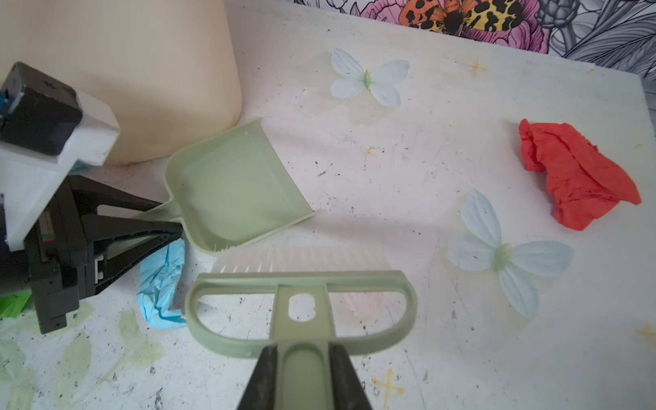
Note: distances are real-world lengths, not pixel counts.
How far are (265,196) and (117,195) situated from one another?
0.13 meters

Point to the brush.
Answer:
(301,282)

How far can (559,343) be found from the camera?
0.25 meters

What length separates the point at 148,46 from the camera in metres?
0.18

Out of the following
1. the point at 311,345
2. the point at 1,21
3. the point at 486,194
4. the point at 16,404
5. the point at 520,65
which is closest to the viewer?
the point at 311,345

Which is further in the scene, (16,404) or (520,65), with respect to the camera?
(520,65)

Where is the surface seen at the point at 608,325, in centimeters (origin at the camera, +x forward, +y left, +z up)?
(25.6, -23.9, -9.7)

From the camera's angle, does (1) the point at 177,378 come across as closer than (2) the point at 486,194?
Yes

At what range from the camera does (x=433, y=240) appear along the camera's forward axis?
0.896ft

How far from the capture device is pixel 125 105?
0.21m

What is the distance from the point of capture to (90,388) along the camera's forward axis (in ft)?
0.65

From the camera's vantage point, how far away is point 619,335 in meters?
0.25

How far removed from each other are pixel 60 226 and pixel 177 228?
8.1 centimetres

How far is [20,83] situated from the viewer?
0.372 ft

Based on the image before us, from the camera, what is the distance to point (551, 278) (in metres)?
0.27

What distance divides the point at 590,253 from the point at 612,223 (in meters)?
0.05

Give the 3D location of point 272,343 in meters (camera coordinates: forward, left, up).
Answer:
(0.088, 0.019, -0.043)

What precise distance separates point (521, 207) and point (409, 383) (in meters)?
0.20
